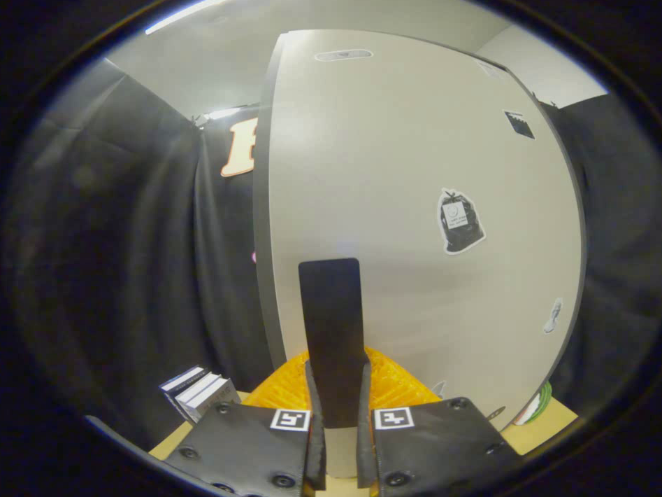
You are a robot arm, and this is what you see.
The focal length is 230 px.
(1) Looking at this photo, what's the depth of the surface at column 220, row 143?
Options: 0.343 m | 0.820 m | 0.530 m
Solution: 0.820 m
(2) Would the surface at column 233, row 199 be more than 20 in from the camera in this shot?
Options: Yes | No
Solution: Yes
